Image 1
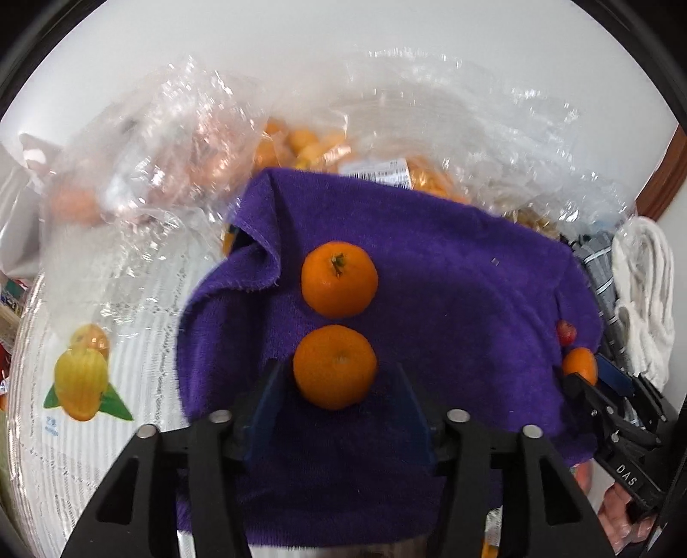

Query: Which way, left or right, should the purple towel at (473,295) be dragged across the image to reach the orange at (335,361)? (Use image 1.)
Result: Left.
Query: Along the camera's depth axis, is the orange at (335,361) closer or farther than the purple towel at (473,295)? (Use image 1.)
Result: Closer.
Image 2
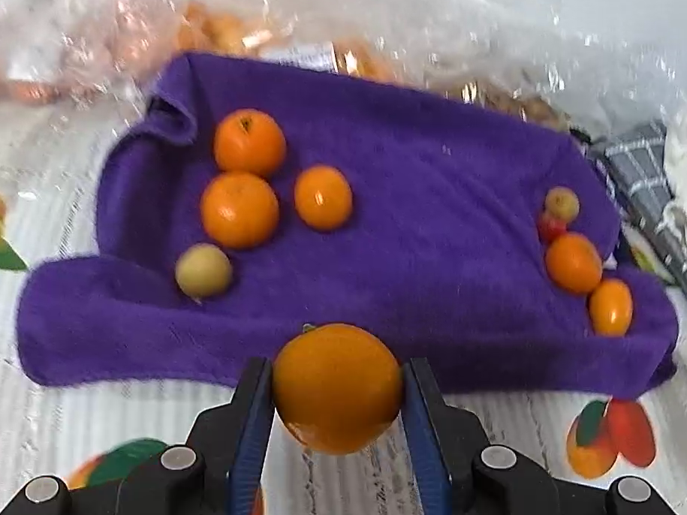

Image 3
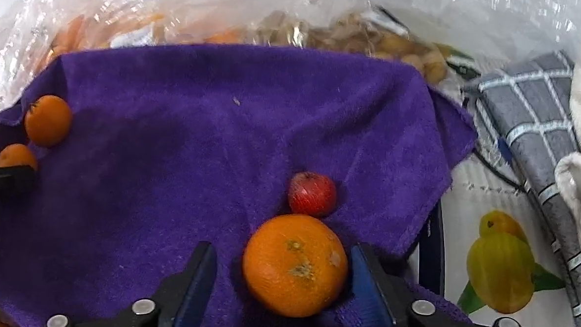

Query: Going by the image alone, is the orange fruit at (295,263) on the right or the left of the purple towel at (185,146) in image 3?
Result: Right.
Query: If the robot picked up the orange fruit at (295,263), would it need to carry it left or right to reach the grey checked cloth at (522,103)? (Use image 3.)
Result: Right.
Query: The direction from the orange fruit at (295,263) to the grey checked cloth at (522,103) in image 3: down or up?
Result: Up.
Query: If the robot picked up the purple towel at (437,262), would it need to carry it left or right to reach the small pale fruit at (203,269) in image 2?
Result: Left.
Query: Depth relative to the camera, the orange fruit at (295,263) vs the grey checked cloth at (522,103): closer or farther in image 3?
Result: Closer.
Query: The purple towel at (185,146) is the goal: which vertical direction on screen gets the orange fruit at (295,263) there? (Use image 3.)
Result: Up.
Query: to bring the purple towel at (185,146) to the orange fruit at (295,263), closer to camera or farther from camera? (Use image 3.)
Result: Closer.
